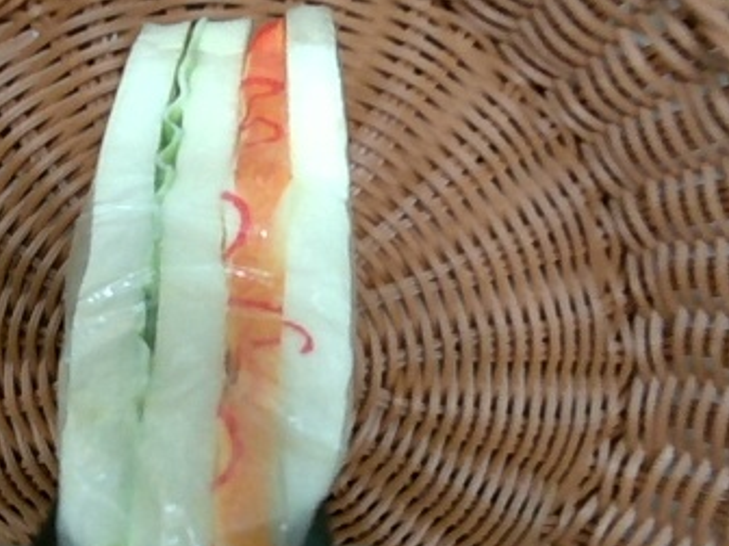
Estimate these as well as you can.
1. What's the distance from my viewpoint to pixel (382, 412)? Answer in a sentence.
From where the picture was taken, pixel (382, 412) is about 24.1 centimetres away.
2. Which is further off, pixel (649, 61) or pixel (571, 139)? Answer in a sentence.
From the camera's viewpoint, the farther of pixel (649, 61) and pixel (571, 139) is pixel (571, 139).
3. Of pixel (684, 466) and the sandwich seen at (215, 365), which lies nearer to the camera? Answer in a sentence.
Of the sandwich seen at (215, 365) and pixel (684, 466), the one nearer the lens is the sandwich seen at (215, 365).
